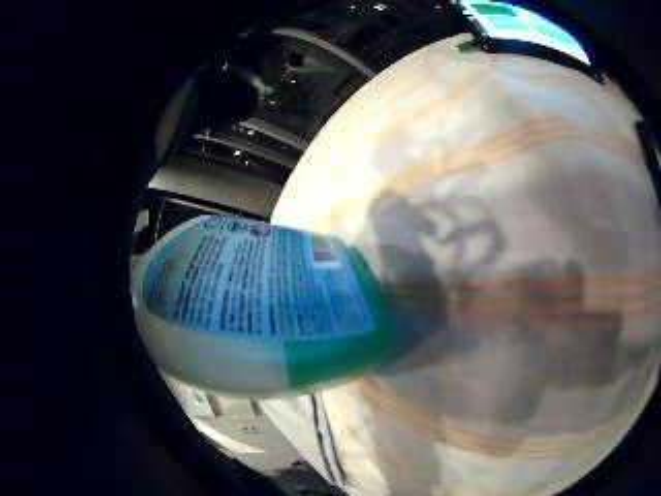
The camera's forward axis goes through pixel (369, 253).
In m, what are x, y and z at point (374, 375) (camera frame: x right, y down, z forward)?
(0.003, 0.073, 0.079)

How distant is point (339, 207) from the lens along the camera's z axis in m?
0.145

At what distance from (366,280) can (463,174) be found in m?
0.075

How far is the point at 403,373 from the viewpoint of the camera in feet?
0.218

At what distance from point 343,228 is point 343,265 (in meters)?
0.051

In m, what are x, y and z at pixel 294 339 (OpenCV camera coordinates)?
(-0.024, 0.027, 0.042)

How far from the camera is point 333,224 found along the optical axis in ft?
0.484

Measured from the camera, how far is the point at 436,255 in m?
0.068

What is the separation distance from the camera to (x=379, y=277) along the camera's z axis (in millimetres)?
91

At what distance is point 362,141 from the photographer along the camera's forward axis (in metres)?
0.142

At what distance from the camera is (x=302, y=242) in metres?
0.087

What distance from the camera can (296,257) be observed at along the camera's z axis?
74mm

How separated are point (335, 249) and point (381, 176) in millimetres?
62

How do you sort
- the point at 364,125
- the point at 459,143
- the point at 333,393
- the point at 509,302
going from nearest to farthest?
the point at 509,302 < the point at 459,143 < the point at 333,393 < the point at 364,125

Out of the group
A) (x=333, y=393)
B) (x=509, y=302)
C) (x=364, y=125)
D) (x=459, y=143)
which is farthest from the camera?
(x=364, y=125)

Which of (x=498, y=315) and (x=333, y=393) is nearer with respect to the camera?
(x=498, y=315)

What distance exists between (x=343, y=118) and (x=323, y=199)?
17.6 centimetres

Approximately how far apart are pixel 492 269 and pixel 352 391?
0.387 ft

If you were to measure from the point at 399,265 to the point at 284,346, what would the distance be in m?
0.064

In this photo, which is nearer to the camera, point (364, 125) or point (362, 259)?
point (362, 259)

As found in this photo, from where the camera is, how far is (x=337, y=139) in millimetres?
202

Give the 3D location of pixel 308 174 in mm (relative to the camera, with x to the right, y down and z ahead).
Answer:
(-118, -152, 270)

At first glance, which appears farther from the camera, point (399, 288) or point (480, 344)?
point (399, 288)
